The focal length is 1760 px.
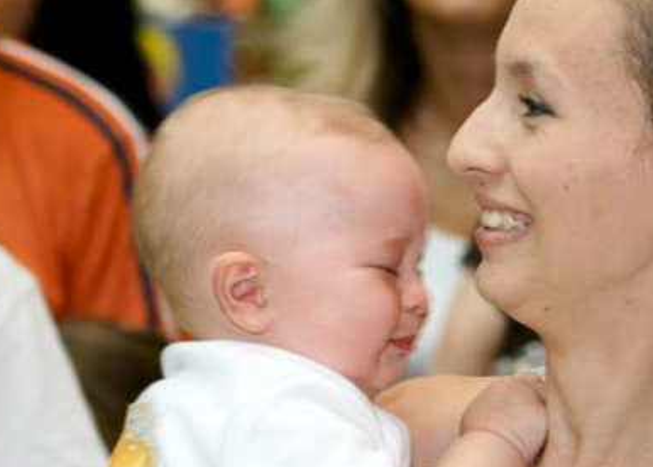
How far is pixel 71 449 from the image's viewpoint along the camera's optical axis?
2378 mm

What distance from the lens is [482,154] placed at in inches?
65.1

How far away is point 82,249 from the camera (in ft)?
9.79

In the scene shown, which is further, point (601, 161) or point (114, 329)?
point (114, 329)

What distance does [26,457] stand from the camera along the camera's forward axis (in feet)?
7.68

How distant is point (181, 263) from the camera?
1.80m

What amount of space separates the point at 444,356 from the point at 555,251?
111cm

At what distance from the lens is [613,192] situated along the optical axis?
5.27ft

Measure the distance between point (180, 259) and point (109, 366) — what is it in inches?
40.8

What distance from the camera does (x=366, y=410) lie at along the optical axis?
5.64 ft

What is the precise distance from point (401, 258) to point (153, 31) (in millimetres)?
5440

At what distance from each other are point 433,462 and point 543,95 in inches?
16.9

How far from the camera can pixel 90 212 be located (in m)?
2.96

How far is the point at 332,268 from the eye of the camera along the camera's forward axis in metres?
1.75

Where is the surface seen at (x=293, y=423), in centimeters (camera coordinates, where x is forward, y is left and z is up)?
(163, 3, -18)

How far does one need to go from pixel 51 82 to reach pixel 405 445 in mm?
1468

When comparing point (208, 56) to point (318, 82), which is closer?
point (318, 82)

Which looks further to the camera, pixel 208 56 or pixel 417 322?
pixel 208 56

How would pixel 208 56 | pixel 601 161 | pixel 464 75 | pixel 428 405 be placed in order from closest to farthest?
pixel 601 161 < pixel 428 405 < pixel 464 75 < pixel 208 56

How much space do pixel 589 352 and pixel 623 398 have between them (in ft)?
0.18

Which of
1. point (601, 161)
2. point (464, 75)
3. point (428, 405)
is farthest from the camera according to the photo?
point (464, 75)

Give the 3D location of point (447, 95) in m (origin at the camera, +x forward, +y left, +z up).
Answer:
(3.39, -0.23, 0.27)

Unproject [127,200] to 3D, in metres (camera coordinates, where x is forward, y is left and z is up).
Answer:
(3.00, 0.34, 0.06)
